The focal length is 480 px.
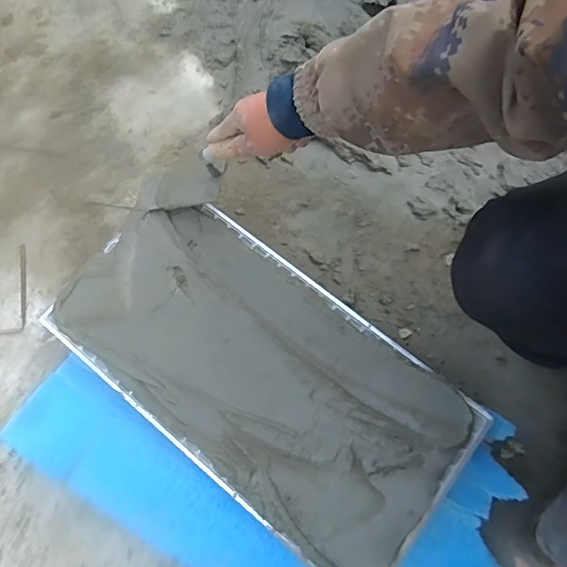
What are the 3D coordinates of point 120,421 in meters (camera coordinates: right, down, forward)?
(-0.237, 0.198, 0.690)

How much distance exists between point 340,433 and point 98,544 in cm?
41.2

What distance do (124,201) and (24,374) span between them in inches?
13.29

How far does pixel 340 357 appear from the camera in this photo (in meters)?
0.673

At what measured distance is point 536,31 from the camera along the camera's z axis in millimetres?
281

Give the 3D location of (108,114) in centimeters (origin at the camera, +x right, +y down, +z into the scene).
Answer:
(-33.2, -32.1, 87.9)

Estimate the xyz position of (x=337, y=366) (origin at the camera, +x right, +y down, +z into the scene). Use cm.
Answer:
(7.4, 11.5, 67.1)

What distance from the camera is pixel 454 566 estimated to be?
2.205 ft

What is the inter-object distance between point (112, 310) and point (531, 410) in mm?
654

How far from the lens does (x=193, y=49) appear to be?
3.009ft

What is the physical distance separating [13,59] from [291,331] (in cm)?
80.7

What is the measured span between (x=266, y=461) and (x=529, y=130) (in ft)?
1.666

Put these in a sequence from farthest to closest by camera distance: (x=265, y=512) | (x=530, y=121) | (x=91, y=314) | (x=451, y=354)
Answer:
(x=451, y=354), (x=91, y=314), (x=265, y=512), (x=530, y=121)

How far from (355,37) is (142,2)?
0.754 m

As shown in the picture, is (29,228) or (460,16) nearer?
(460,16)

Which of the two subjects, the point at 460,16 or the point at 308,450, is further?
the point at 308,450

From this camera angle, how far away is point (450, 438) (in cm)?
64.4

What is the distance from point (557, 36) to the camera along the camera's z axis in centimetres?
26.3

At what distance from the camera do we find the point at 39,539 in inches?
28.43

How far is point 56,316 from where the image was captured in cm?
69.1

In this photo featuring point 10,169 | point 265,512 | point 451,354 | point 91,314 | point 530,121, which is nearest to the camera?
point 530,121

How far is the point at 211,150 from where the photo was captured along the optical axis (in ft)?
2.010
